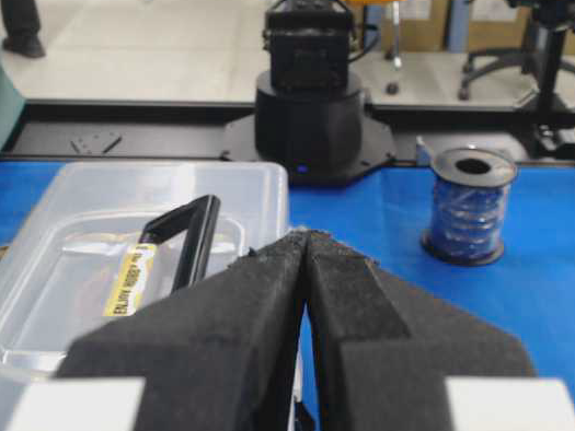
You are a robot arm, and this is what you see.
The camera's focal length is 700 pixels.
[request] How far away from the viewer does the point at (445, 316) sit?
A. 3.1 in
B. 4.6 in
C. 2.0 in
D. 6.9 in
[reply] A
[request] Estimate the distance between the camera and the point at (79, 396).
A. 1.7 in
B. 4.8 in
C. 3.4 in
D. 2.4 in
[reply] D
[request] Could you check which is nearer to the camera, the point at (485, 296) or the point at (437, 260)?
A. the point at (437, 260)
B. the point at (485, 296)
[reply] B
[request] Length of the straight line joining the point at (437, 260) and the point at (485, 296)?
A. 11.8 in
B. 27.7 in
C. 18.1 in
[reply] C
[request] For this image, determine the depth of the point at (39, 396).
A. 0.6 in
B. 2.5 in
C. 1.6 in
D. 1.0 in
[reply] B
